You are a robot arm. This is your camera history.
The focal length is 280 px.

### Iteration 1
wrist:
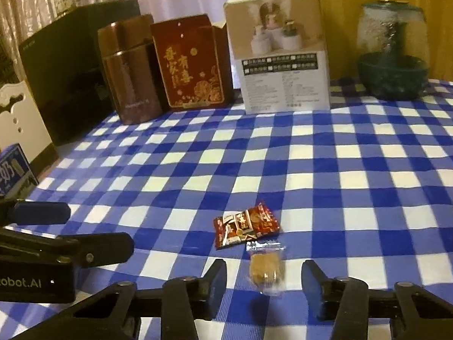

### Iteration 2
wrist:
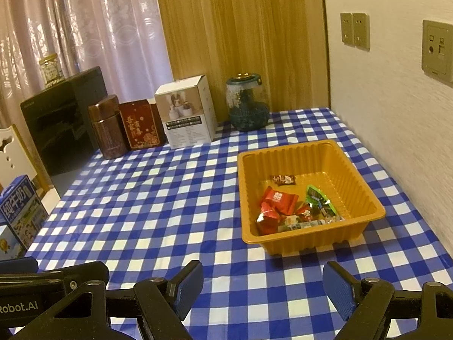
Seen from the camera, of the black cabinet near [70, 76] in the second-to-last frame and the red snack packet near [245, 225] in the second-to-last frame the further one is the black cabinet.
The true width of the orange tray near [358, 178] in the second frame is two hundred eighteen millimetres.
